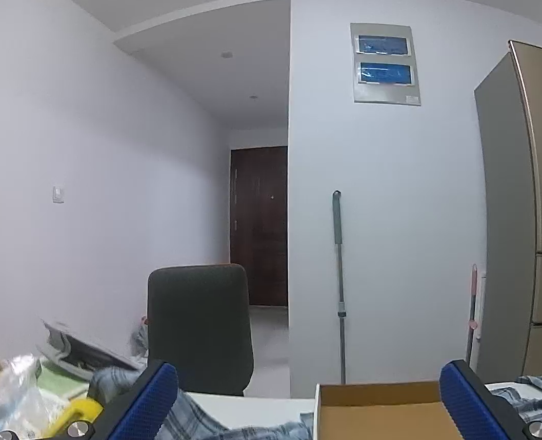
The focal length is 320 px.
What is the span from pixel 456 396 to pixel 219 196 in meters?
4.00

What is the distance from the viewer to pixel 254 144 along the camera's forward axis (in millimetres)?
4288

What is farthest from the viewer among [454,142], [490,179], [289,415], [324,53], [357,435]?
[324,53]

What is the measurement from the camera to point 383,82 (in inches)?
54.25

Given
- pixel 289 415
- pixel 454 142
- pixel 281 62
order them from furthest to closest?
pixel 281 62, pixel 454 142, pixel 289 415

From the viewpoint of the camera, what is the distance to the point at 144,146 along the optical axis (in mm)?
2384

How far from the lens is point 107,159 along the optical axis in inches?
76.49

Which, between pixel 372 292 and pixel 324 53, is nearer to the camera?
pixel 372 292

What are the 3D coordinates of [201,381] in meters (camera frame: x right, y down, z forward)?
(-0.268, 0.577, 1.023)

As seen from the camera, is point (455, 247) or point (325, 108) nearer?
point (455, 247)

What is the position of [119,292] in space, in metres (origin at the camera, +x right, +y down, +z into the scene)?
(-1.094, 0.475, 2.029)

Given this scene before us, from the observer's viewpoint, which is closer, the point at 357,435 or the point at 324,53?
the point at 357,435

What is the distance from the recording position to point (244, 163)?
4.30 meters

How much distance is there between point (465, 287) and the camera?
4.080ft

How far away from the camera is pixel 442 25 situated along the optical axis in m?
1.31

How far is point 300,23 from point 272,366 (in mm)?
2362

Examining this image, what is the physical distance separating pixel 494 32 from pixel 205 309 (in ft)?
6.74

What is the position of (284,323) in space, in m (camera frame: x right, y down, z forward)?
(0.140, 1.169, 3.419)

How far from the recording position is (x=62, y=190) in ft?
5.03

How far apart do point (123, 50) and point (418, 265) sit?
2434 mm

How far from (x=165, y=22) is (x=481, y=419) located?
2307mm

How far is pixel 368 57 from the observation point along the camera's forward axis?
1398 millimetres

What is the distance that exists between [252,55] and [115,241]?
1768 millimetres
